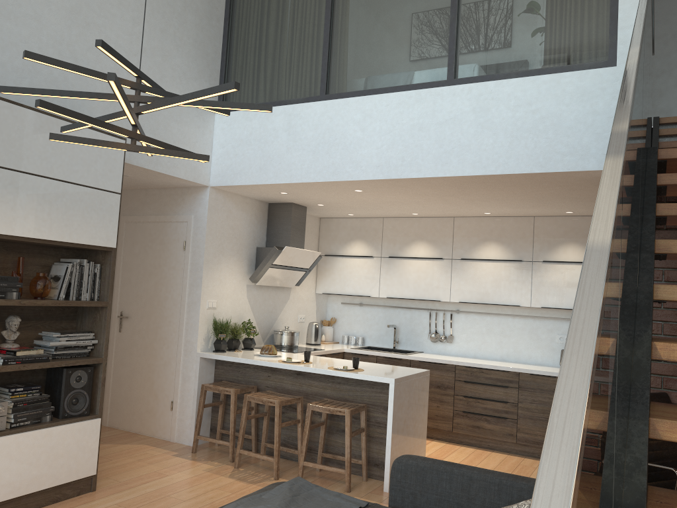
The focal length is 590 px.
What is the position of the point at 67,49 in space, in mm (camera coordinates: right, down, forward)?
(-1929, -1454, 4166)

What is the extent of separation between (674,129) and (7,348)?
5.04 meters

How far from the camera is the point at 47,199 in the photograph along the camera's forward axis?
12.1 feet

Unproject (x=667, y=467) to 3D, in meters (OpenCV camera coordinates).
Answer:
(1.69, 1.10, 3.02)

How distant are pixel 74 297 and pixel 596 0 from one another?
163 inches

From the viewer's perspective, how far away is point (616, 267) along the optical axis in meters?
0.87

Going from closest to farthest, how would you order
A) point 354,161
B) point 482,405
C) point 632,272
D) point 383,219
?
point 632,272
point 354,161
point 482,405
point 383,219

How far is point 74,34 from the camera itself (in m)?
4.21

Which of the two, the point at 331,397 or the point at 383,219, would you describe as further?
the point at 383,219

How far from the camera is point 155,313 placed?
5.70m

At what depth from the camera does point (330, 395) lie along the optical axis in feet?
16.3

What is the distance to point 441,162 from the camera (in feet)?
14.6

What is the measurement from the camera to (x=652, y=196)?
94.4 inches

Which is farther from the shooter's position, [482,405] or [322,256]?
[322,256]

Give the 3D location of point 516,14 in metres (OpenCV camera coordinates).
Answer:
(1.31, -1.76, 4.32)

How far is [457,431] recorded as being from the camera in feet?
19.8

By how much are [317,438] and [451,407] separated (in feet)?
5.69

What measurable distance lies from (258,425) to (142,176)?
96.9 inches

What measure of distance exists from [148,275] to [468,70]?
3547 mm

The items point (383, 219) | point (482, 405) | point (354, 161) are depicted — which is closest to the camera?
point (354, 161)

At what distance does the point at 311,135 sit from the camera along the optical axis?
5027mm

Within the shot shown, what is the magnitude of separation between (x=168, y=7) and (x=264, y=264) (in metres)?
2.51

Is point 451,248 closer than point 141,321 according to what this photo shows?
No
